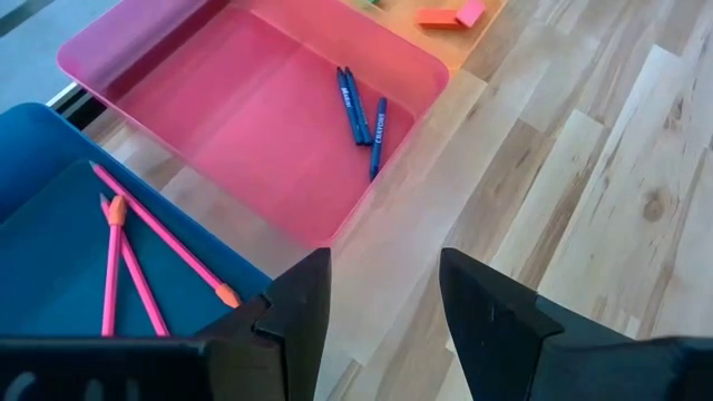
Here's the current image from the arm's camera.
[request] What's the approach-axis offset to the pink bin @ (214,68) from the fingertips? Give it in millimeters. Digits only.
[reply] 274
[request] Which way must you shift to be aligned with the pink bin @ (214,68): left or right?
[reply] left
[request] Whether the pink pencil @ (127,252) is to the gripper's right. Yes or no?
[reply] No.
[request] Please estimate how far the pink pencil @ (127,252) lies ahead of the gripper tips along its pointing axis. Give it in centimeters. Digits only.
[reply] 15.4
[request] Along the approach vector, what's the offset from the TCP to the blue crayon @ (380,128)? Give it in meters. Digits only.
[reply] 0.240
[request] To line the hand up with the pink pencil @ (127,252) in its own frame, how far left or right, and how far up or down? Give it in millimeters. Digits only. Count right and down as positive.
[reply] -193, 76
